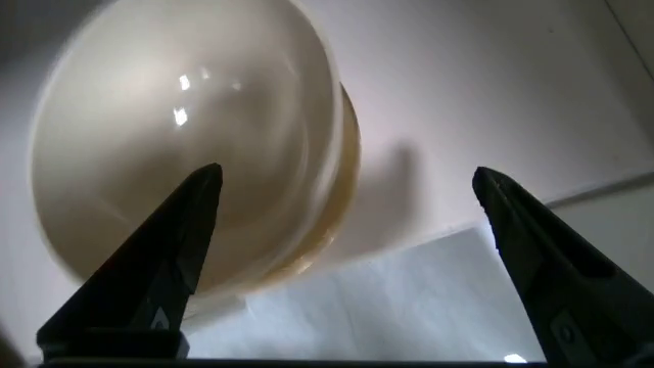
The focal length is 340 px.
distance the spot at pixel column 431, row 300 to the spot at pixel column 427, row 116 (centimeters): 30.7
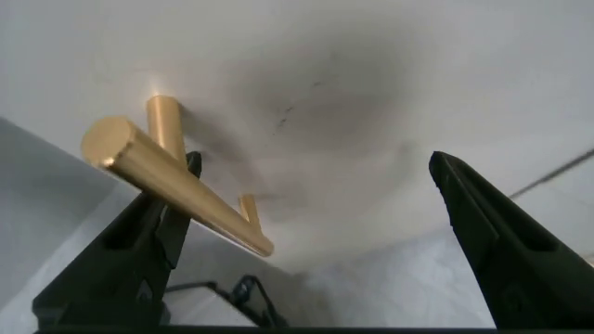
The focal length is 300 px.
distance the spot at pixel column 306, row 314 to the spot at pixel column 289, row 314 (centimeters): 4.3
